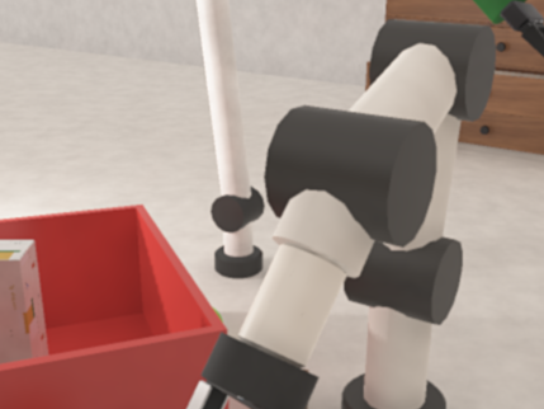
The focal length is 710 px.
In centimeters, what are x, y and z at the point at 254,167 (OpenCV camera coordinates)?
(-4.5, -9.7, 186.2)

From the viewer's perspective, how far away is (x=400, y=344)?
2.454ft

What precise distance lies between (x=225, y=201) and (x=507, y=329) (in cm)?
48.6

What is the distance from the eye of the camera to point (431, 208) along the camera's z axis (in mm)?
713

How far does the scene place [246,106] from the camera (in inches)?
104.06

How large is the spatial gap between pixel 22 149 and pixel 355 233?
1.685m

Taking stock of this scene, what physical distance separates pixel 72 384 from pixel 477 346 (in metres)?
0.582

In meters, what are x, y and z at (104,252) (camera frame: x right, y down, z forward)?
(-0.237, 0.068, 1.027)

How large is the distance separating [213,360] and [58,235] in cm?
56.6

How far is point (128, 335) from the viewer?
3.314ft

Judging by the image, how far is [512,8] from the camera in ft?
2.835

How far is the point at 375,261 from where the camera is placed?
729 mm

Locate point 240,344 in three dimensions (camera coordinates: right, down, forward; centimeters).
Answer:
(-2.2, 9.5, 48.2)

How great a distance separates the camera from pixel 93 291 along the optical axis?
103.9 centimetres

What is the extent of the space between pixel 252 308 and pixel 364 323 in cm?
57.1

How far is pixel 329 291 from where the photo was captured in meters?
0.504

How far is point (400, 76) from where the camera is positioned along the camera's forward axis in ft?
2.011
